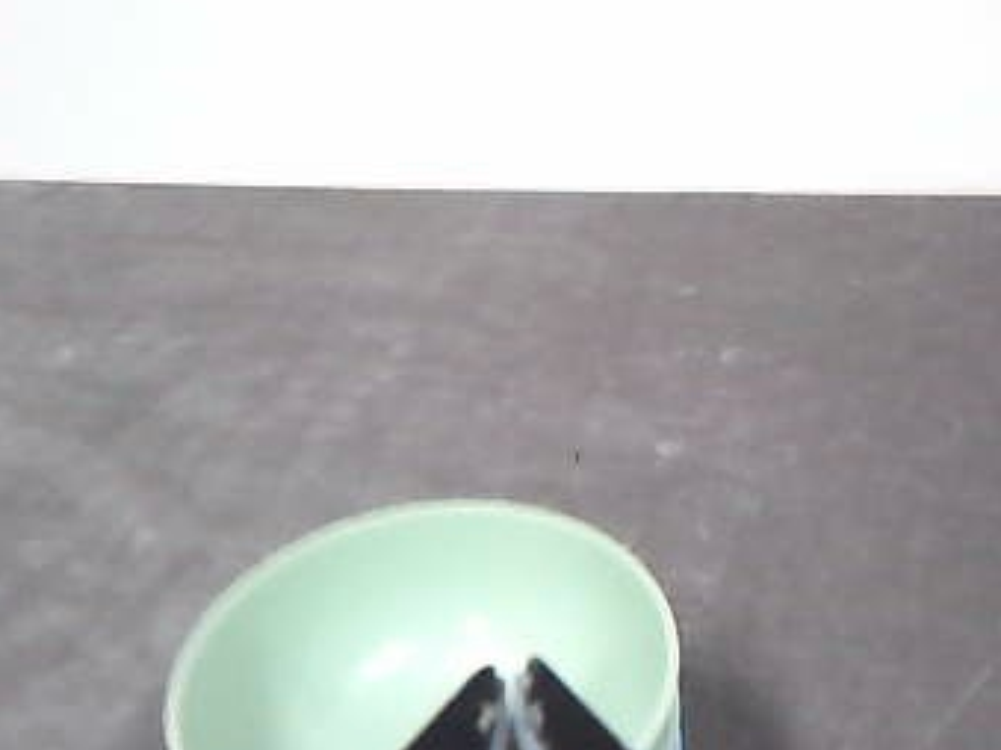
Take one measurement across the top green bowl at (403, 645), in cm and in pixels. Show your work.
Actual size ≈ 13.4 cm
Edge pixels: (166, 740), (670, 614)
Apparent size = √((670 − 166)² + (740 − 614)²) = 520 px
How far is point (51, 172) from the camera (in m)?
0.909
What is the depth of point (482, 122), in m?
0.815
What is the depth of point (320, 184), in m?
0.866
